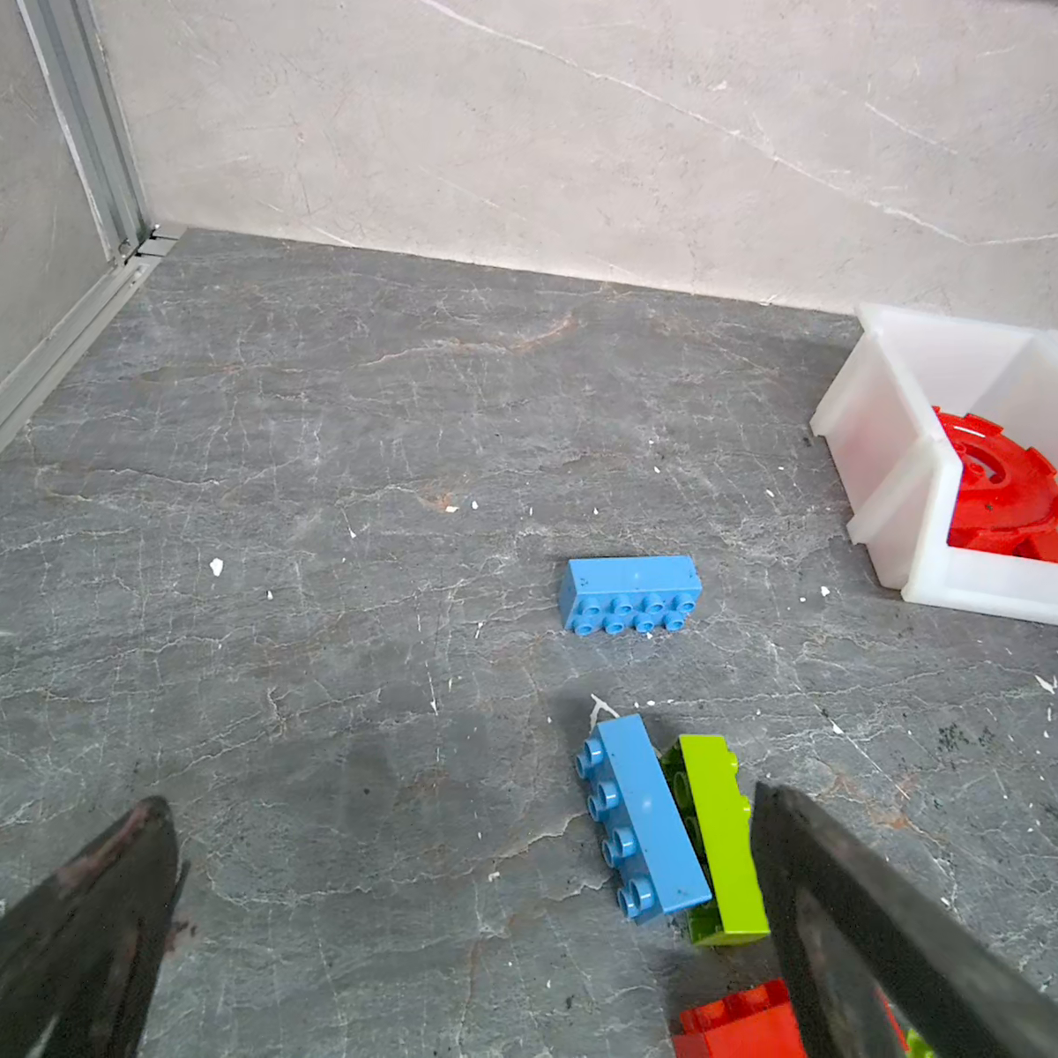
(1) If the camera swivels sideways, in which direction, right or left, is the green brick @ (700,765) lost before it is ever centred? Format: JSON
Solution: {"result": "left"}
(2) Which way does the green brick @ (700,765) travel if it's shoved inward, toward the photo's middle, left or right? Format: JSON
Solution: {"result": "left"}
